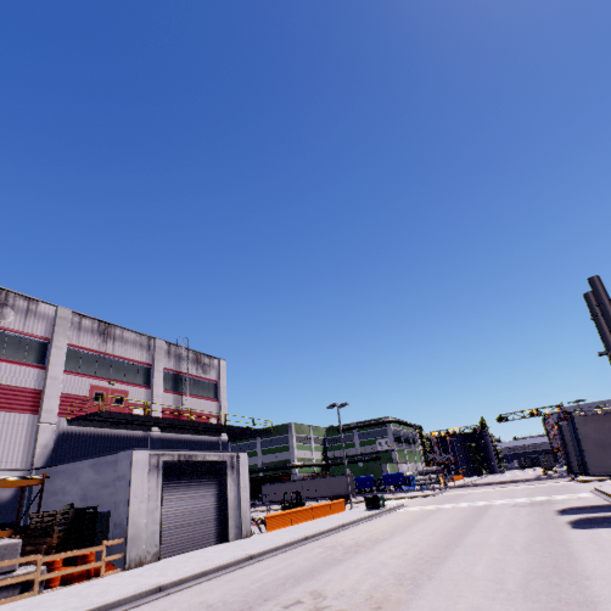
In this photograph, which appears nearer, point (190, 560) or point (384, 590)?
point (384, 590)

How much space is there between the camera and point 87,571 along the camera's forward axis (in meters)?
14.6

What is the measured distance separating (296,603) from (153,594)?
5395 millimetres

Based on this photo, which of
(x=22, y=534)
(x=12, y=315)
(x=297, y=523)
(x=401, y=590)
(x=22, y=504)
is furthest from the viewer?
(x=297, y=523)

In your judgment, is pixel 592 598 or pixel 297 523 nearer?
pixel 592 598

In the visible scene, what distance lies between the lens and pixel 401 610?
8348 millimetres

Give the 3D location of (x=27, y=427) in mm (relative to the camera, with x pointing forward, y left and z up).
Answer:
(21666, 15751, -7003)

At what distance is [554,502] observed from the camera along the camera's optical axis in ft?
84.6

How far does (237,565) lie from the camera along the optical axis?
50.7 feet

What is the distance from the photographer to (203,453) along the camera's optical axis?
2204 centimetres

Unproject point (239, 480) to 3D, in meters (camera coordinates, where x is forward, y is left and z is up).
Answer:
(23.71, 4.13, -10.92)

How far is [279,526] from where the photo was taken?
25.9m

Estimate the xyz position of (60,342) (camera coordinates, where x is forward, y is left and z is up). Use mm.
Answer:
(24671, 15676, -2468)

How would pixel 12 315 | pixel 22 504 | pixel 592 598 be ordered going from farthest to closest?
pixel 12 315
pixel 22 504
pixel 592 598

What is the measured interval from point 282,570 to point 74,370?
1905 cm

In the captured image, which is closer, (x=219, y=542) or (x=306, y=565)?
(x=306, y=565)

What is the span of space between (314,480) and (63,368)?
1712 inches

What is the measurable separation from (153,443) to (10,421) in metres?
9.78

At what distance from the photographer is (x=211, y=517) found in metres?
21.4

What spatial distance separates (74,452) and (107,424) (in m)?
2.65

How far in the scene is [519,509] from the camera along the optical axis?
23995 mm

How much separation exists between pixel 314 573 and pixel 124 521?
913 cm

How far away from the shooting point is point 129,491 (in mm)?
17133
